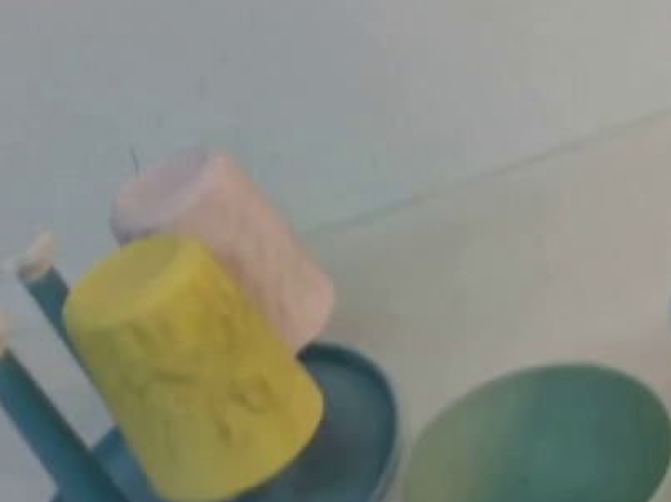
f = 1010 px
### Please work out how wide the yellow cup at pixel 215,406 is. Use centimetres.
6.5 centimeters

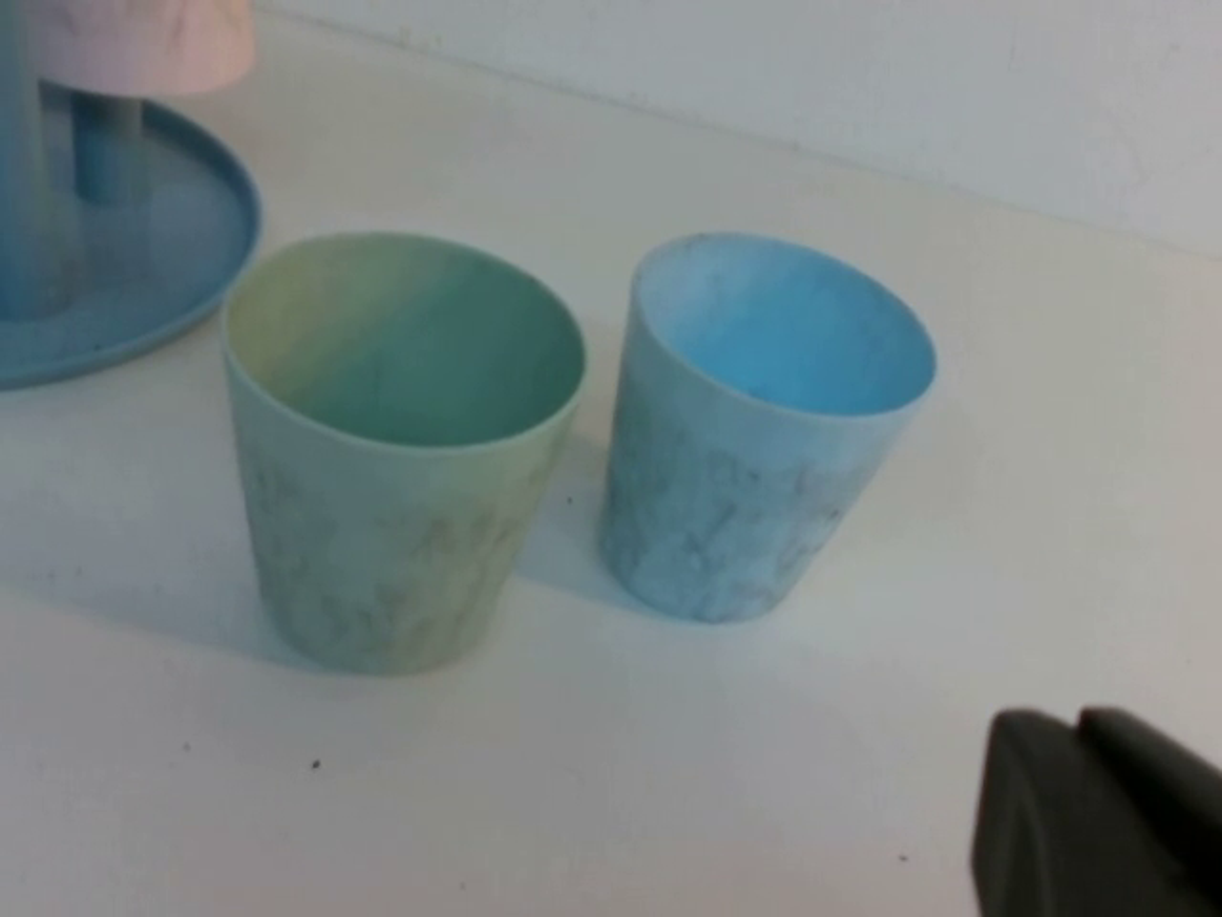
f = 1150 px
### Please work out how wide the blue cup at pixel 774,373 is. Use centimetres.
6.7 centimeters

